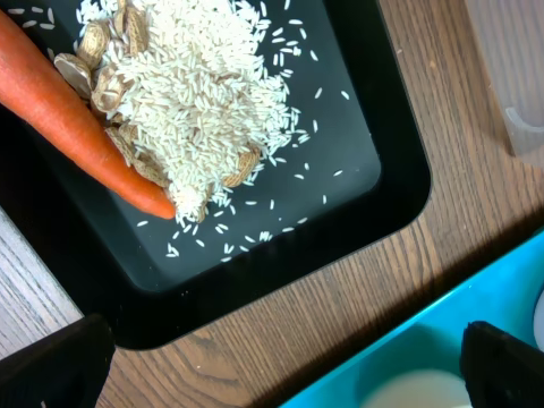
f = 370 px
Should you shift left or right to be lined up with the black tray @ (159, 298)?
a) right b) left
b) left

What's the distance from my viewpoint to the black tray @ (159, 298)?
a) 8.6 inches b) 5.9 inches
a) 8.6 inches

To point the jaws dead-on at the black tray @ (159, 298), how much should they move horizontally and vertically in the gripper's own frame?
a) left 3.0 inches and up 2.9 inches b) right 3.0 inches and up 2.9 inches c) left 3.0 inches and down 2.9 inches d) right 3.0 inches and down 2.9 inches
c) left 3.0 inches and down 2.9 inches

